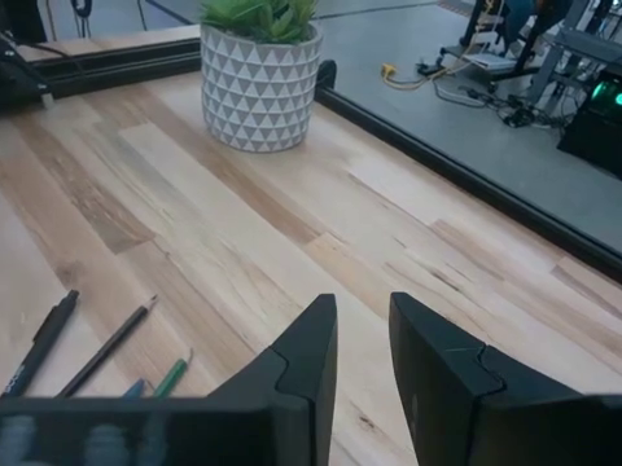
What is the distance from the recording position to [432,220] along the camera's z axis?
0.451 metres

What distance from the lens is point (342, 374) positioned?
302 millimetres

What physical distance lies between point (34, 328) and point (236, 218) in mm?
186

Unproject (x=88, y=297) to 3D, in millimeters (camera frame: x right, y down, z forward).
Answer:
(-169, 49, 323)

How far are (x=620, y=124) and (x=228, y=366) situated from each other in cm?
283.7

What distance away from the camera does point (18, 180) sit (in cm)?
41.2

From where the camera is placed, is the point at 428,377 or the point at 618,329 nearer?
the point at 428,377

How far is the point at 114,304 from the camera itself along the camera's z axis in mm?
321

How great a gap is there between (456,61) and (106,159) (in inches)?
138.04

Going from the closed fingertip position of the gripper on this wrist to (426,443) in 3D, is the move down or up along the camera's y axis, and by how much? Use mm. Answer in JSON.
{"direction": "down", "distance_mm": 23}

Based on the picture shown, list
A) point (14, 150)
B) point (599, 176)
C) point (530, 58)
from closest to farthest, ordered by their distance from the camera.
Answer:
point (14, 150), point (599, 176), point (530, 58)

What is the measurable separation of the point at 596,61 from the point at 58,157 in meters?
2.981

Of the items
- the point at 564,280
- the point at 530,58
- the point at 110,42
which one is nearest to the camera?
the point at 564,280

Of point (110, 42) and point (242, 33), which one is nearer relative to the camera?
point (242, 33)

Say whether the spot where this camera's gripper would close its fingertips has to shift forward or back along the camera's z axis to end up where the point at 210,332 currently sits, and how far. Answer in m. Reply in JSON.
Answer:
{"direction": "forward", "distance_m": 0.206}

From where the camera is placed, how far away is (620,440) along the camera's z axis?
3.6 cm

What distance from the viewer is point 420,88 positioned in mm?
3019

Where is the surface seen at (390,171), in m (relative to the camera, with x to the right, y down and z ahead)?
(0.097, -0.075, 0.512)

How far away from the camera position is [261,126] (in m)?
0.475

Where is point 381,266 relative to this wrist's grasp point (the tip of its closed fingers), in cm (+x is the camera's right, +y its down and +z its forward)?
(5.2, 1.2, 28.0)

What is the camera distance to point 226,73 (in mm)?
441

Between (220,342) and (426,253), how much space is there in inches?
8.48

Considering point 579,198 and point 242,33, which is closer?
point 242,33

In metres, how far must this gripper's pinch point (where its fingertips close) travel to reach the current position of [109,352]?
0.245

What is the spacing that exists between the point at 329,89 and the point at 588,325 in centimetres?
45.8

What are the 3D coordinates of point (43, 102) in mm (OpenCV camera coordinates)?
(-325, -158, 516)

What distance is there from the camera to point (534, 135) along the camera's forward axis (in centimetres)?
268.2
